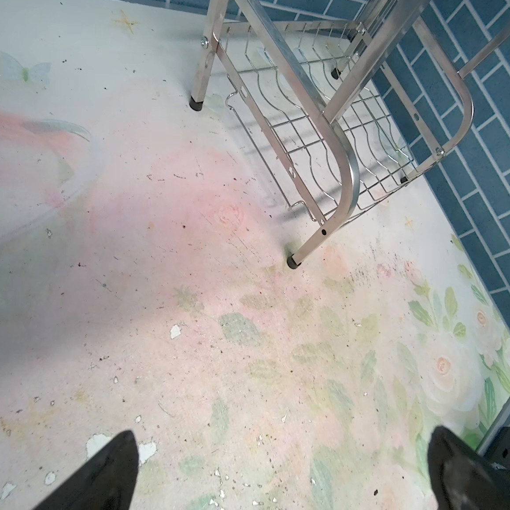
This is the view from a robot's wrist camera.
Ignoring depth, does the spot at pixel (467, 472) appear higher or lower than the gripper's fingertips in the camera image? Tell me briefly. The spot at pixel (467, 472) is lower in the camera image.
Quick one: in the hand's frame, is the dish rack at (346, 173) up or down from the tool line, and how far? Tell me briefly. You'd move 0.039 m up.
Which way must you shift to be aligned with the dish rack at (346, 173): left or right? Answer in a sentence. Aligning the TCP with the dish rack at (346, 173) requires a shift to the right.
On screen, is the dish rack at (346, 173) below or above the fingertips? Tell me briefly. The dish rack at (346, 173) appears above the fingertips in the camera image.
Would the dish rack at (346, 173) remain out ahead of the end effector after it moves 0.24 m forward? No.
